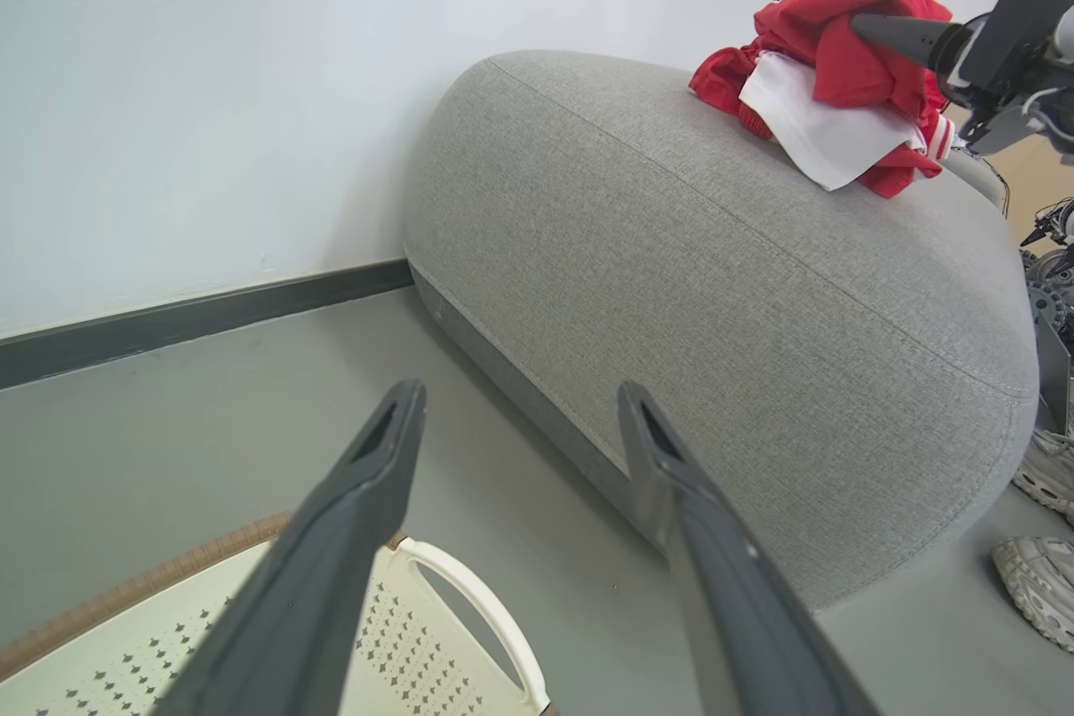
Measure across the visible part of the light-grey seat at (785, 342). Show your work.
True size ≈ 52.1 cm
Endpoints: (416, 157), (1018, 459)
Size in pixels = √((1018 - 416)² + (459 - 157)²) = 674 px
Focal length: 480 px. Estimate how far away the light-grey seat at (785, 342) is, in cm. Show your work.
Distance from the camera = focal length × true size / size in pixels = 480 × 52.1 / 674 = 37.1 cm
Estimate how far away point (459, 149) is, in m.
0.43
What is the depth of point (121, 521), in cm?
35.0
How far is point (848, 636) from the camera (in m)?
0.52
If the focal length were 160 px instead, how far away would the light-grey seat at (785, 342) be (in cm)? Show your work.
Distance from the camera = focal length × true size / size in pixels = 160 × 52.1 / 674 = 12.4 cm
